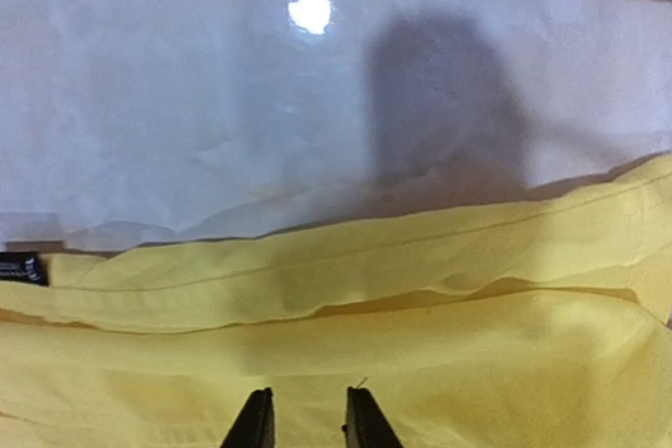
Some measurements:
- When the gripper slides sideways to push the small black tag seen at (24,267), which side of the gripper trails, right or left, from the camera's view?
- Right
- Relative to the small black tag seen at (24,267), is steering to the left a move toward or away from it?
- Toward
